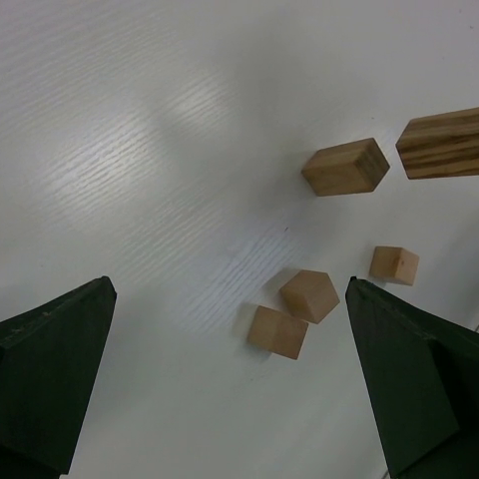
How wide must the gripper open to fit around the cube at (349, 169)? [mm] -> 38
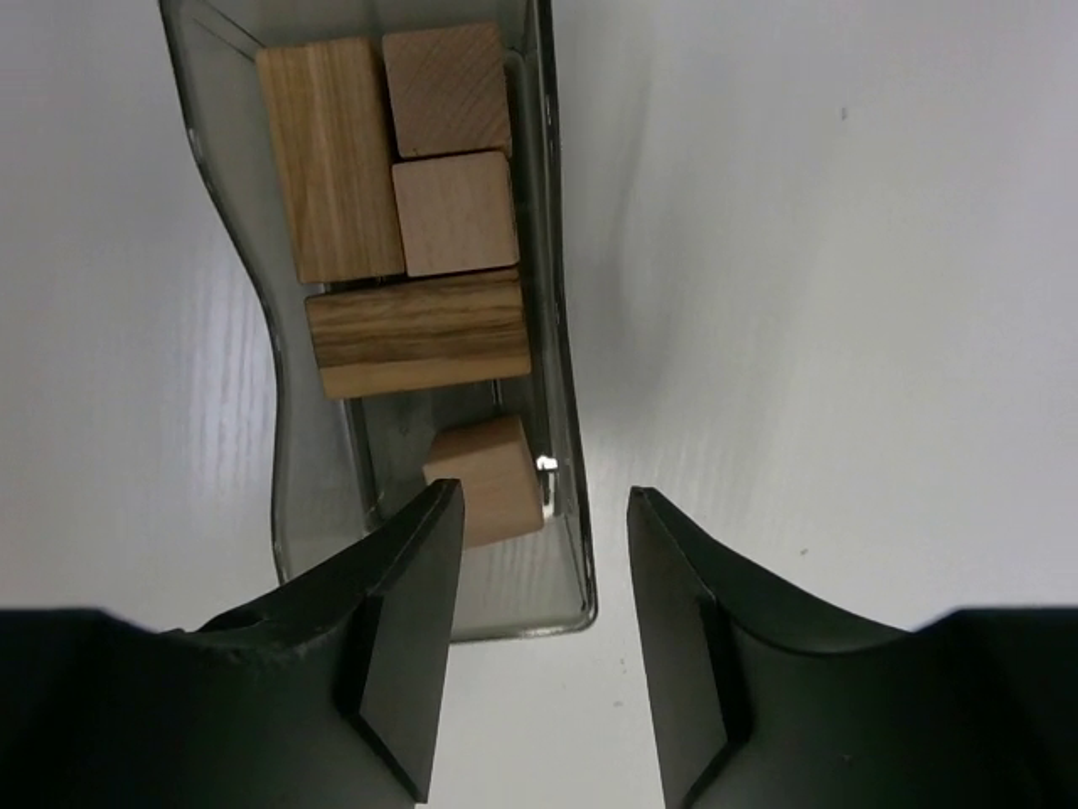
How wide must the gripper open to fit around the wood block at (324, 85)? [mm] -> 29
